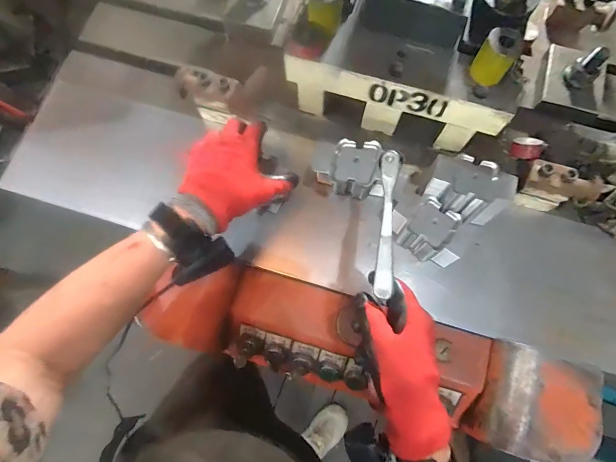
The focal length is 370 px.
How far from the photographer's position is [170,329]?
462 millimetres

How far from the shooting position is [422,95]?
450 millimetres

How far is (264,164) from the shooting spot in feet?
1.604

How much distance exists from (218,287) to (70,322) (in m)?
0.190

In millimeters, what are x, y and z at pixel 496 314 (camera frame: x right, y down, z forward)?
(259, 115, 502)

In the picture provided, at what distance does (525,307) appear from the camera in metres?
0.491

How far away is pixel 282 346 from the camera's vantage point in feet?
1.698

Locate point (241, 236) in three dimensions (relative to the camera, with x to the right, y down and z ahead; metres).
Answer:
(-0.097, 0.008, 0.532)

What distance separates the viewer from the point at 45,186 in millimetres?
569

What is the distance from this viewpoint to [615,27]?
59.2 cm

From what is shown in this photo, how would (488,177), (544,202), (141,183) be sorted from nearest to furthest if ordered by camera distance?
(488,177) → (544,202) → (141,183)

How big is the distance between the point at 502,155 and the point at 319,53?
300 mm

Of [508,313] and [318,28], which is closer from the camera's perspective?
[318,28]

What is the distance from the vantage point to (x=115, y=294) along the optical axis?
349mm

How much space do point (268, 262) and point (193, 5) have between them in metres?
0.494

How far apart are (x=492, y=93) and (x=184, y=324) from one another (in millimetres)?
478

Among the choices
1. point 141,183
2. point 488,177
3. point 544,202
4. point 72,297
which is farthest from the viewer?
point 141,183

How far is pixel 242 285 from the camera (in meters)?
0.509

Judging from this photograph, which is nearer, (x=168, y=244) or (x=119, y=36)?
(x=168, y=244)

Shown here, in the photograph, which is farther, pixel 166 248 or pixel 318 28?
pixel 318 28

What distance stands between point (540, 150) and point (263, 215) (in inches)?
15.91

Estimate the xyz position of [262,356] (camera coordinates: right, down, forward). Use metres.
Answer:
(-0.064, 0.177, 0.515)

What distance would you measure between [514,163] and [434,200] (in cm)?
15.3
